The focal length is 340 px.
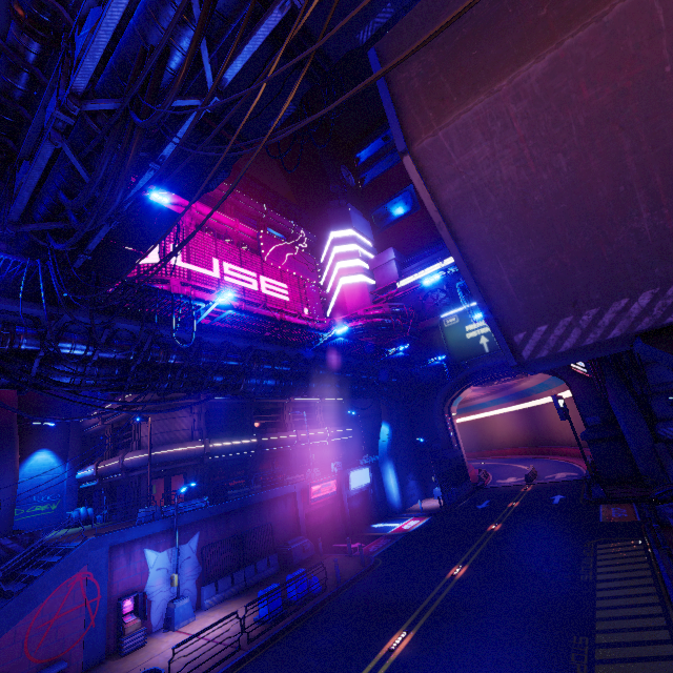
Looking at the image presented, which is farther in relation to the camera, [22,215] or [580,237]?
[22,215]

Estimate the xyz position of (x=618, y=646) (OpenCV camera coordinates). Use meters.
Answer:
(7.96, 8.73, 9.48)

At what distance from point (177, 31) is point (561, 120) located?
689cm

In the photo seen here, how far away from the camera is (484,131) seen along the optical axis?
206 inches

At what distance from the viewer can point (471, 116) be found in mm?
5180

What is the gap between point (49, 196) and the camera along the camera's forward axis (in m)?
9.45

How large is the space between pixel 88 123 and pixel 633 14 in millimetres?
10086

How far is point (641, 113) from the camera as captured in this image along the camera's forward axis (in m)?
4.60

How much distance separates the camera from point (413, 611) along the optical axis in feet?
44.2

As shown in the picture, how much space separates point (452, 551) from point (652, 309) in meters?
18.6

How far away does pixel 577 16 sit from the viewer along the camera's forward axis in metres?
4.39

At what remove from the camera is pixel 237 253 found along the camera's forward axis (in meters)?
34.6

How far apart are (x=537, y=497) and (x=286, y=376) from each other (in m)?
23.7

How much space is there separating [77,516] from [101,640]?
17537 millimetres

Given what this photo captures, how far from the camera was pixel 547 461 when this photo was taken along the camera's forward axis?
47438mm

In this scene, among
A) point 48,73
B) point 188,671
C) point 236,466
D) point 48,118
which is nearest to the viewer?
point 48,118

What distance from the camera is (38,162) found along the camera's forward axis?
8031 mm

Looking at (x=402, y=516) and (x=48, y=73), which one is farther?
(x=402, y=516)

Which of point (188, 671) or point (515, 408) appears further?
point (515, 408)

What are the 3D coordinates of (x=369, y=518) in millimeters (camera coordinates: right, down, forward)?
(3087, 17003, 31359)

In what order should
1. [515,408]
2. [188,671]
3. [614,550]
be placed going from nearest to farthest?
[188,671]
[614,550]
[515,408]

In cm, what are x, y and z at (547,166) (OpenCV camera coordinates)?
(328, -264, 524)

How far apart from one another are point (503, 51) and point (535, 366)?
21.2 ft
